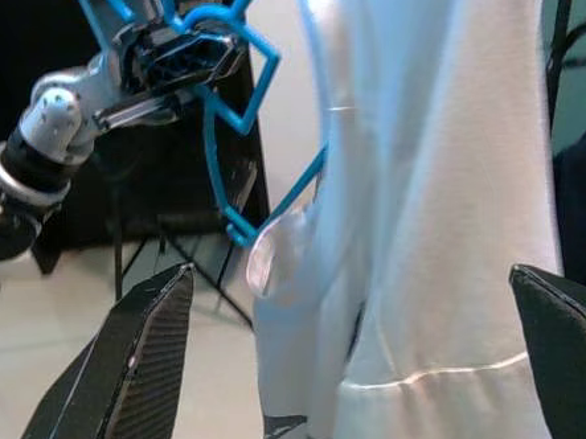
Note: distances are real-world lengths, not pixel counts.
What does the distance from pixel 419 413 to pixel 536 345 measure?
3.45 inches

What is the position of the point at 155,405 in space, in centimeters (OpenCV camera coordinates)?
(-2.2, 2.9, 8.6)

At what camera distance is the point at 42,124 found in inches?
15.36

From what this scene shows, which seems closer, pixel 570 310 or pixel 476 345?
pixel 570 310

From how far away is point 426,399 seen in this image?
17.8cm

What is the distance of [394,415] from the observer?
0.18 metres

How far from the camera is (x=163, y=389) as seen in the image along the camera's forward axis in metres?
0.09

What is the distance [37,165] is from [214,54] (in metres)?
0.22

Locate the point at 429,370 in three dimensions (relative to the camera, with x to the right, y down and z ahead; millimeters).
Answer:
(46, 50, 178)

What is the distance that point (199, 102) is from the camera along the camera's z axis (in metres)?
0.33

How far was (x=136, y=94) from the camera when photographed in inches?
11.90

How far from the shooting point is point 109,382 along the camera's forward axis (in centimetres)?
7.7

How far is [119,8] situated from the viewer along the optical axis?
0.959 ft

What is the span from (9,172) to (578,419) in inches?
17.01

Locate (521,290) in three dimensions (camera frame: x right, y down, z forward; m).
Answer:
(0.045, 0.014, 0.104)

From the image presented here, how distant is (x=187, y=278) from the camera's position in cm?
10.9

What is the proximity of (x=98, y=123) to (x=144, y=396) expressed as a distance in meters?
0.25

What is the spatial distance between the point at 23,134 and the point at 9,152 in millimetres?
23

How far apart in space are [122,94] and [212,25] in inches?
3.57

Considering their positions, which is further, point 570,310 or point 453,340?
point 453,340
